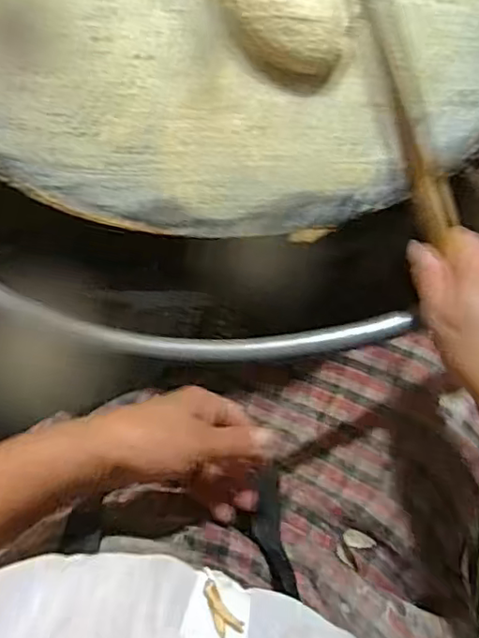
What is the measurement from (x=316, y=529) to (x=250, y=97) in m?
0.354

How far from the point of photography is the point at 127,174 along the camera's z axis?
44.6cm

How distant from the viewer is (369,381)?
1.804 ft

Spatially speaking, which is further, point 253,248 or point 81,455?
point 253,248

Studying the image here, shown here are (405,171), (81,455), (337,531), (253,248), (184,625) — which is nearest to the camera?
(184,625)

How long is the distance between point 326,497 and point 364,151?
289 millimetres

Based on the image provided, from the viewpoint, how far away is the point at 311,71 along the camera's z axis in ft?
1.379

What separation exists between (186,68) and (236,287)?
0.800 m

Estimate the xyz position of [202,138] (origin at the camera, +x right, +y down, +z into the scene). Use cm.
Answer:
(-2.9, -14.4, 44.5)

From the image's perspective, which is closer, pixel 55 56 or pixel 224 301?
pixel 55 56

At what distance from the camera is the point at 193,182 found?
44.4 cm

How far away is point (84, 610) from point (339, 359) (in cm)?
36.3

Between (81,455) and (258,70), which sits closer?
(81,455)

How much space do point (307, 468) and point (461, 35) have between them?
0.389m

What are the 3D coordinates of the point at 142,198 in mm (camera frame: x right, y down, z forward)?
(-75, -96, 445)

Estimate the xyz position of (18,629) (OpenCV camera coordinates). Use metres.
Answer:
(-0.084, 0.115, 0.243)

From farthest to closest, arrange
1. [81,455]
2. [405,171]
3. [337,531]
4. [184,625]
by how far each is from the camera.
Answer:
[337,531] > [405,171] > [81,455] > [184,625]

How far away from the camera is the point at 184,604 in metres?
0.280

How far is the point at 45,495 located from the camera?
35.9 centimetres

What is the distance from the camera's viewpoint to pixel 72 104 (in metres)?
0.449

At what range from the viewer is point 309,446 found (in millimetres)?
562

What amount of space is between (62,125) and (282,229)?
19.4cm

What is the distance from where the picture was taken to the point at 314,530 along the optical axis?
0.507m
